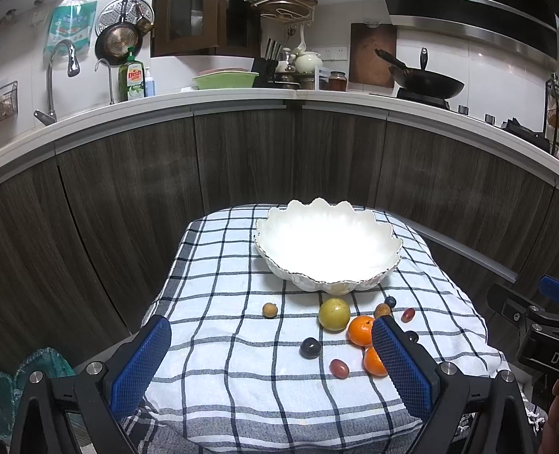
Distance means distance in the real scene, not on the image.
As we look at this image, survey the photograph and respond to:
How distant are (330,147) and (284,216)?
1.506ft

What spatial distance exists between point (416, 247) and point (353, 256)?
0.180 meters

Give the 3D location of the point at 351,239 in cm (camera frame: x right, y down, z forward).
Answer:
(16.2, 2.7, 53.4)

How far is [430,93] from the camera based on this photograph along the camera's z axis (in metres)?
0.690

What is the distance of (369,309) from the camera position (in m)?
0.368

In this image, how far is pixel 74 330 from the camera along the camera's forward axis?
1.655 feet

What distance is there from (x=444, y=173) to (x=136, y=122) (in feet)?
2.842

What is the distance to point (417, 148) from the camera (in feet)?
2.104

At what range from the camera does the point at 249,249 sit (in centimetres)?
50.9

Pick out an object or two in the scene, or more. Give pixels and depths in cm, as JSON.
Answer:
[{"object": "scalloped white bowl", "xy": [328, 243], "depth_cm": 53.1}, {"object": "checked cloth", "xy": [234, 390], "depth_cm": 24.2}]

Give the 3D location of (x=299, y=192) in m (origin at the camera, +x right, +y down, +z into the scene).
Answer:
(0.087, -0.152, 1.056)

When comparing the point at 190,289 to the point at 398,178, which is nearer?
the point at 190,289

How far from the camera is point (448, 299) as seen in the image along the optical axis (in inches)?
14.35

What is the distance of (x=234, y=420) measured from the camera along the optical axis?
0.208 m

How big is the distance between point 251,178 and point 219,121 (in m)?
0.252

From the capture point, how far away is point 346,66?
114.8cm

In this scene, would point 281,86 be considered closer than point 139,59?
No

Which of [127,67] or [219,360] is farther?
[127,67]
